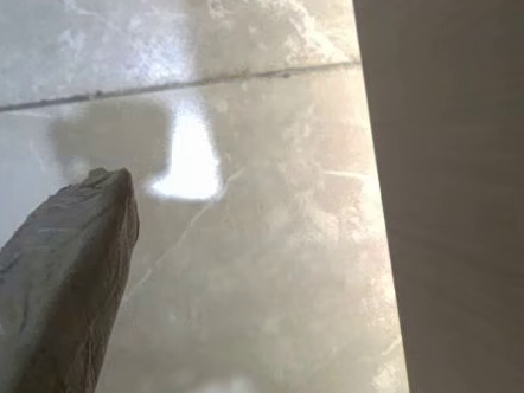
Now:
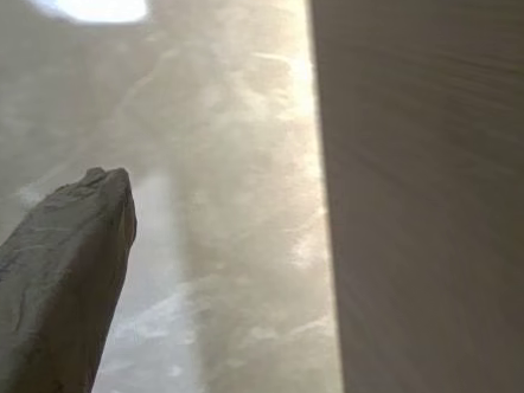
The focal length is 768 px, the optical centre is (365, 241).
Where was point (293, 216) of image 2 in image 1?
[371, 343]
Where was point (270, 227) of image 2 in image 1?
[348, 356]
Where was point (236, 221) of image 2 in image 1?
[310, 351]
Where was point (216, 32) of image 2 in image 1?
[283, 152]
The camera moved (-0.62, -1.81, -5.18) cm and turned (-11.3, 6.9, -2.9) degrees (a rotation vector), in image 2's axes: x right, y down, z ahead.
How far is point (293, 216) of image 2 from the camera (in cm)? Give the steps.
Match in image 1: (371, 343)
Lens distortion: small
Without the rotation = (371, 343) rotated by (11.3, -6.9, 2.9) degrees = (277, 189)
Disparity in y = 189 - 216 = -27 px
Pixels from centre = 189 - 241 = -52 px
Depth = (focal length * move down - pixels from centre * move ahead) / disparity = (768 * (-1.81) - (-52) * (-5.18)) / (-27) = (-1390.08 - 269.36) / (-27) = -1659.44 / (-27) = 61.5 cm
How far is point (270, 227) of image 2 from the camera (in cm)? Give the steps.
Match in image 1: (348, 356)
Lens distortion: small
Without the rotation = (348, 356) rotated by (11.3, -6.9, 2.9) degrees = (253, 201)
Disparity in y = 201 - 227 = -26 px
Pixels from centre = 201 - 241 = -40 px
Depth = (focal length * move down - pixels from centre * move ahead) / disparity = (768 * (-1.81) - (-40) * (-5.18)) / (-26) = (-1390.08 - 207.2) / (-26) = -1597.28 / (-26) = 61.4 cm
